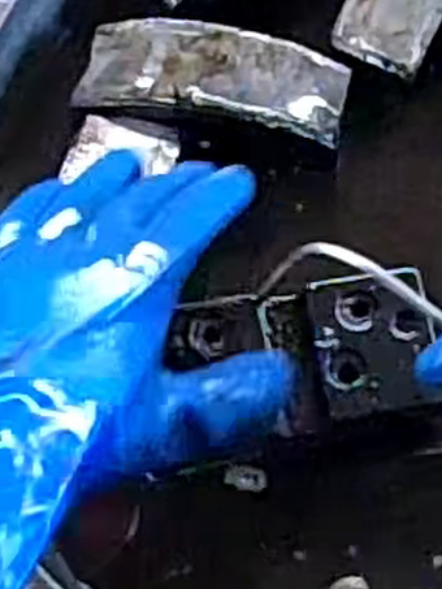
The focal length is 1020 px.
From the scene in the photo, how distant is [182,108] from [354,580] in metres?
0.269

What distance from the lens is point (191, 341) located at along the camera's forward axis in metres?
0.520

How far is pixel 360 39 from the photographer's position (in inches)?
23.27

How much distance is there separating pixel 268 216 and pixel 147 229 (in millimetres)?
169

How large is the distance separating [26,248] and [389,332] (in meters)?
0.186

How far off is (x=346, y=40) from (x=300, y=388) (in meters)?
0.217

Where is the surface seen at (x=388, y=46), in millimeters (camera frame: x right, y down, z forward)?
(99, -148, 590)

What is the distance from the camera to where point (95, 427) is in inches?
15.21

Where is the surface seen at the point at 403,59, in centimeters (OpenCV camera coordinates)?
(10.7, -13.8, 58.2)

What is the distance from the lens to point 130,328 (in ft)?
1.312

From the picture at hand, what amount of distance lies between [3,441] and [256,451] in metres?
0.215

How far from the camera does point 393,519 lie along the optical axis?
53.1 cm

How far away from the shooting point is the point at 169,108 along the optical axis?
57.6 cm

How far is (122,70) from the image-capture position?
0.592 metres

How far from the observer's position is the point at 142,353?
40.4cm

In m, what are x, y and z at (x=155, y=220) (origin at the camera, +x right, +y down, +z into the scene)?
(-0.028, -0.032, 0.438)

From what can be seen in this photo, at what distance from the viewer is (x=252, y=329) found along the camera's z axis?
1.720ft
